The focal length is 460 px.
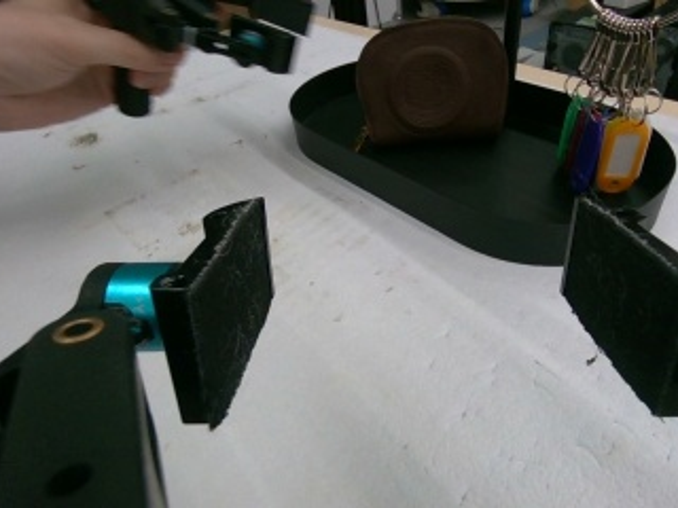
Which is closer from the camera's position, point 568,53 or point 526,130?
point 526,130

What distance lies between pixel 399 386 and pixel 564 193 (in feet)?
0.576

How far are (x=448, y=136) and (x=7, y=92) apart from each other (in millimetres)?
284

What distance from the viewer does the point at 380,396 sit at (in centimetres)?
20.3

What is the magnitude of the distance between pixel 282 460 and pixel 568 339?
0.139 metres

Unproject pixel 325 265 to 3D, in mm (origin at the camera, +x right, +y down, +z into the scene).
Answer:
(-7, 7, 272)

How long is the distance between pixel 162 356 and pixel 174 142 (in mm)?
240

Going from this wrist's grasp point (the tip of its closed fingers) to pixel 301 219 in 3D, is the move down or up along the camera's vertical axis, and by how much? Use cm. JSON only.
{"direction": "up", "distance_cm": 2.9}

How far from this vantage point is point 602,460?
16.6 centimetres

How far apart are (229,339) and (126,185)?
32.8cm

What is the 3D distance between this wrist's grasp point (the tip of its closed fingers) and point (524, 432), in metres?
0.110

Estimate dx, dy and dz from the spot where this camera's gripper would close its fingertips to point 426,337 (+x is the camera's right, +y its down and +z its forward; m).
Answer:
(0.024, 0.034, 0.111)

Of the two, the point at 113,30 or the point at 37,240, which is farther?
the point at 37,240

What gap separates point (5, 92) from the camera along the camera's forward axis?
0.289 meters

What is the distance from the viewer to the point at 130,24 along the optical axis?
269 millimetres

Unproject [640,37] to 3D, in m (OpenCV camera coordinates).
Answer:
(0.156, -0.112, 0.223)

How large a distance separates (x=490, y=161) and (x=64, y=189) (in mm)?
331

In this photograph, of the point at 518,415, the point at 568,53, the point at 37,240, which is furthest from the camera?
the point at 568,53

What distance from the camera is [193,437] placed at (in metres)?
0.204

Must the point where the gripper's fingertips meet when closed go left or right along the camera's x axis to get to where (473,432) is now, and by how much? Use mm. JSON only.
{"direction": "right", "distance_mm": 36}

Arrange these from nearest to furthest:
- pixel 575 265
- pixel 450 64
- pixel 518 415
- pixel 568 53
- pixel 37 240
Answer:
pixel 575 265
pixel 518 415
pixel 450 64
pixel 37 240
pixel 568 53

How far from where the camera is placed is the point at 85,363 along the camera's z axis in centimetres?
6.5

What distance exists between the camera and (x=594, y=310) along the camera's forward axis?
0.317 feet

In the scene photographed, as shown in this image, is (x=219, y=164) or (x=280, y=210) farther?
(x=219, y=164)

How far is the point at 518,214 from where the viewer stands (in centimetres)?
27.8

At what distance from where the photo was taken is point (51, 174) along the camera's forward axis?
0.407 m

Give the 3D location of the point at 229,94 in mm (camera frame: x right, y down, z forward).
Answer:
(-112, -167, 490)
